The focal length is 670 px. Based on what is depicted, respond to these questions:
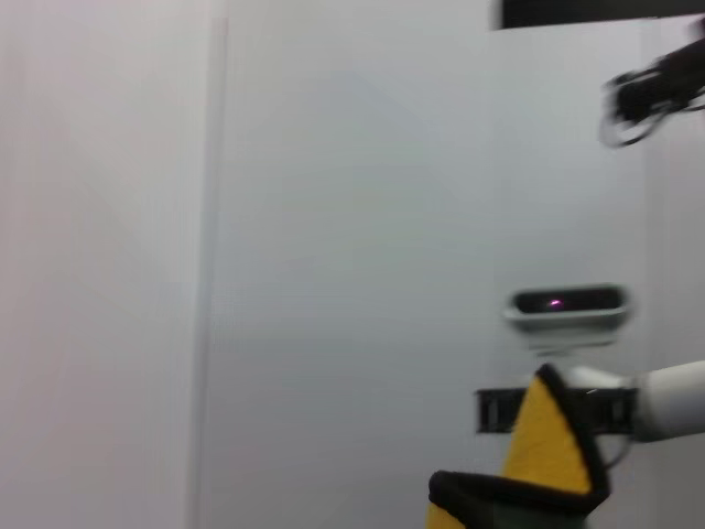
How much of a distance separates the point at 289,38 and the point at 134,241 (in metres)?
0.413

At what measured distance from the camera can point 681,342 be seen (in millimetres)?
982

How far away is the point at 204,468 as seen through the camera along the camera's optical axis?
0.876m

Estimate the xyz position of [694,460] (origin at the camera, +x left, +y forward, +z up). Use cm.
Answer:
(-47.8, 92.7, -26.3)

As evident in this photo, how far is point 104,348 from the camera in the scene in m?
0.685

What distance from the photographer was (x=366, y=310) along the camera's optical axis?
0.898 meters

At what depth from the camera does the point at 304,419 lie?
0.879m

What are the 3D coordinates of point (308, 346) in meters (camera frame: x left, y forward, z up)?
(0.048, 0.895, -0.105)

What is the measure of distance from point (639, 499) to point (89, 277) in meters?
0.762

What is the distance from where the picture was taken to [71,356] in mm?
632

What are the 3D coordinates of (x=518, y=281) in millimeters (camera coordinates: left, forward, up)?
(-238, 928, -19)

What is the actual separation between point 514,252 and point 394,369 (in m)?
0.237

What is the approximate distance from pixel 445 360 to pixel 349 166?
29.7 centimetres

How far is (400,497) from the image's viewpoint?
853mm

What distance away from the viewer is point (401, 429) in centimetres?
86.8

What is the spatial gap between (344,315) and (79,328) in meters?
0.357

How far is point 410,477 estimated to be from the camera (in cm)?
85.7

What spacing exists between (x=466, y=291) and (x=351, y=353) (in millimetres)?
174
